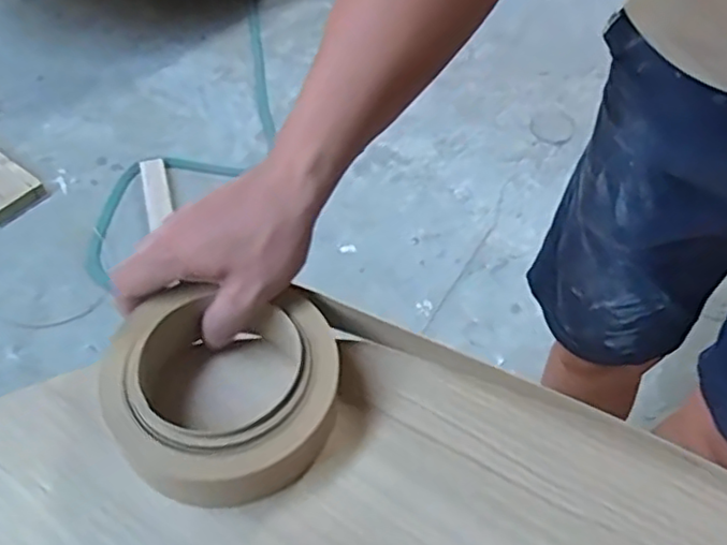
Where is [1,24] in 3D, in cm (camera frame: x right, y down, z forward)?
(-96.8, -66.6, 184.3)

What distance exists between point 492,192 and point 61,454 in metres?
1.234

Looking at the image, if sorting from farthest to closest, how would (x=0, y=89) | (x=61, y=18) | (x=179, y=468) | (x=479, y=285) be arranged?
(x=61, y=18), (x=0, y=89), (x=479, y=285), (x=179, y=468)

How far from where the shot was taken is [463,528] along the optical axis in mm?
401

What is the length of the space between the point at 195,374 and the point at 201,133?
1.247 meters

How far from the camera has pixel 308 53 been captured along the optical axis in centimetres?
179.9

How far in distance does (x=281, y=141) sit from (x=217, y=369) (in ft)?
0.528

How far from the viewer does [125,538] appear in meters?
0.389

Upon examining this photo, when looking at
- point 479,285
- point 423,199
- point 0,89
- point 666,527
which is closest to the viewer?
point 666,527

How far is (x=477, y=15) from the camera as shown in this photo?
1.296 feet

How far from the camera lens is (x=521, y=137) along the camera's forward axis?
5.347 feet

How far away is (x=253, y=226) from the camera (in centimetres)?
40.3

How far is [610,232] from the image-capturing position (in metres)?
0.561

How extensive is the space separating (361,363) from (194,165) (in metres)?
1.169

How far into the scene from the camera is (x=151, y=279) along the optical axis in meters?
0.422

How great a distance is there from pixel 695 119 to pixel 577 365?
345mm

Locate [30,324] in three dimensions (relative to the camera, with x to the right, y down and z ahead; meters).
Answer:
(-0.616, 0.096, 1.275)

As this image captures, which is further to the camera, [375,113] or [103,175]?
[103,175]

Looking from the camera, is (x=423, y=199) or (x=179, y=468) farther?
(x=423, y=199)

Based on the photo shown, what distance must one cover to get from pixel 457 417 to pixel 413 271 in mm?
941

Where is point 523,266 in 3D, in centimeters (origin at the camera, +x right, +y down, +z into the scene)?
(32.8, -1.2, 138.6)

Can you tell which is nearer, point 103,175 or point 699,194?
point 699,194

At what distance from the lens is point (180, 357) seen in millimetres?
467
